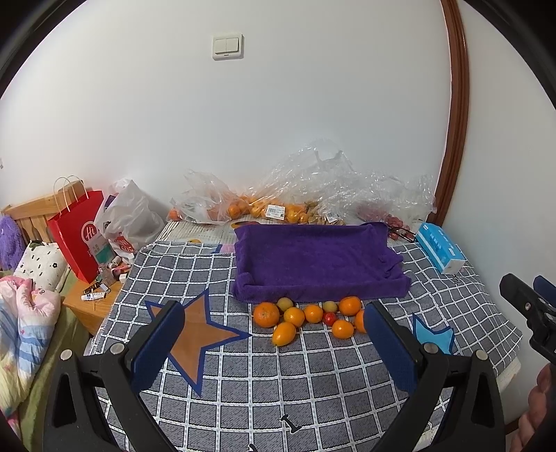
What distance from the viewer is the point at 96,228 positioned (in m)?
0.586

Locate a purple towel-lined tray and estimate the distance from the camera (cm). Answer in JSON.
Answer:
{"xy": [313, 261], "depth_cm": 46.7}

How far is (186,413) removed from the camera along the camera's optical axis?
7.78 inches

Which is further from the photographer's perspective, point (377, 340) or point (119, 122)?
point (119, 122)

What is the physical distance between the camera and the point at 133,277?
390 mm

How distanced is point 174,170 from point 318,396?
0.708 metres

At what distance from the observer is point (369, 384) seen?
23.8 centimetres

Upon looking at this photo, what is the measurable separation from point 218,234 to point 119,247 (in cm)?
41.0

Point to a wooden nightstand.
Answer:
[89, 308]

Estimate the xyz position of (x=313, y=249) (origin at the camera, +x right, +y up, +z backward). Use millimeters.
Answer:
(93, -19, -502)

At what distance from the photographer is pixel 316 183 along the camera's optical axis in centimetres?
59.7

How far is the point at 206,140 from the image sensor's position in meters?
0.574

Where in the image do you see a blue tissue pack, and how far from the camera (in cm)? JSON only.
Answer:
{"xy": [440, 250], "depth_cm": 43.2}

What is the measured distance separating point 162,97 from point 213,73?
17.6 cm

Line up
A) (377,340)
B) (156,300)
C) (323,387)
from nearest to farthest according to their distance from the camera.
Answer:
(377,340) < (323,387) < (156,300)

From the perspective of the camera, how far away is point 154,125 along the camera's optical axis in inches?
20.83

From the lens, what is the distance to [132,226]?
555 millimetres

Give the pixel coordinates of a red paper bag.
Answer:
(78,233)

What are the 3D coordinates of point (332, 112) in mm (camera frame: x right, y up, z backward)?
(171, 382, -531)

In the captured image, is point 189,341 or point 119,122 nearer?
point 189,341

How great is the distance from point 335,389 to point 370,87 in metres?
0.743
